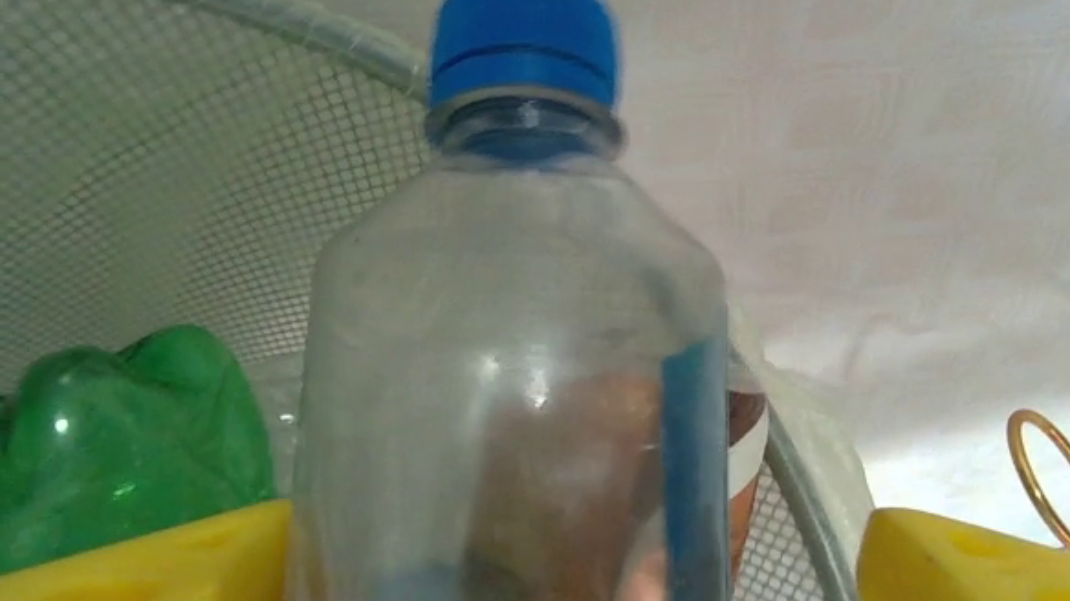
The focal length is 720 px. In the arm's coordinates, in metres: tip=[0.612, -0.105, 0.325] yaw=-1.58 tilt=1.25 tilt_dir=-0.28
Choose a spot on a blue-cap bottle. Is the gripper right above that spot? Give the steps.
Blue-cap bottle: pixel (523, 433)
Where the gripper would land: (591, 542)
Gap right in the image ≈ -0.017 m
Gap up in the image ≈ 0.007 m
Image right, in the arm's axes = (cos(yaw), sin(yaw)) = (cos(-1.58), sin(-1.58)) = (-0.009, -1.000)
Image up, in the arm's axes = (-sin(yaw), cos(yaw)) = (1.000, -0.009)
Move = gap right · image right + gap up · image up = -0.017 · (-0.009, -1.000) + 0.007 · (1.000, -0.009) = (0.007, 0.017) m
Target = tip + move = (0.612, -0.105) + (0.007, 0.017) = (0.619, -0.088) m
Length of the move = √(0.007² + 0.017²) = 0.018 m
Lined up (within 0.02 m)? 0.018 < 0.02, so yes
